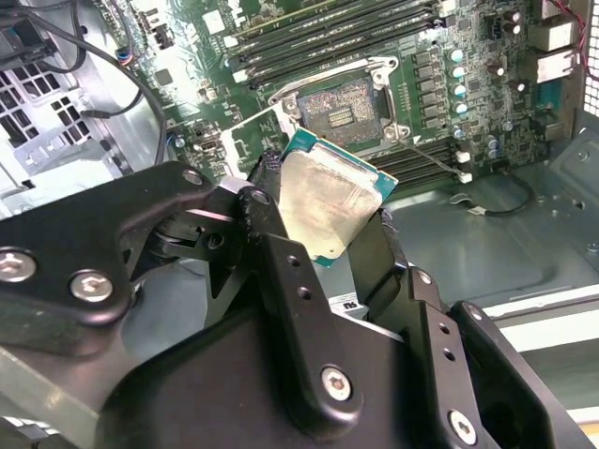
[INFO] measured distance the surface at (105, 117) to the cpu located at (329, 201): 25.1 centimeters
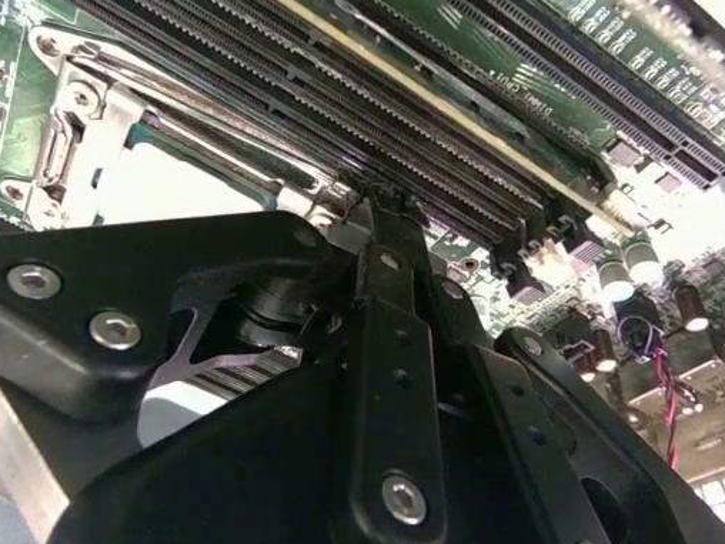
[INFO] measured distance the surface at (393, 347) to the cover located at (106, 124): 10.0 centimeters
